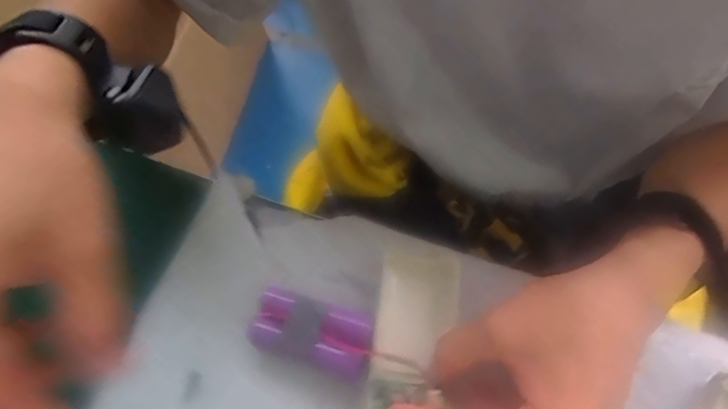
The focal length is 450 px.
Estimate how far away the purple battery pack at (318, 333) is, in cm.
26.0
